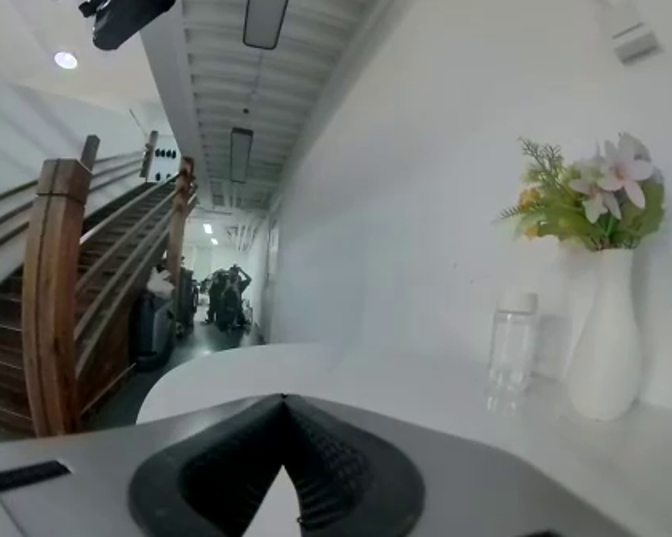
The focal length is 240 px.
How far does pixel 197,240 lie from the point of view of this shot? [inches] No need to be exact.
About 180 inches.

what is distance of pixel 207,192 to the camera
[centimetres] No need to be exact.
It's roughly 378 centimetres from the lens.

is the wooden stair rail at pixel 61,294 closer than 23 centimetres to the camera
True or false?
false

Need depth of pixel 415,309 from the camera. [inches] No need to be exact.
Maybe 29 inches.

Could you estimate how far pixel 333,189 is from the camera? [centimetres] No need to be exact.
Its depth is about 150 centimetres.

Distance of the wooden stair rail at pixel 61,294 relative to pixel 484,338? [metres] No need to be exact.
Roughly 1.34 metres.

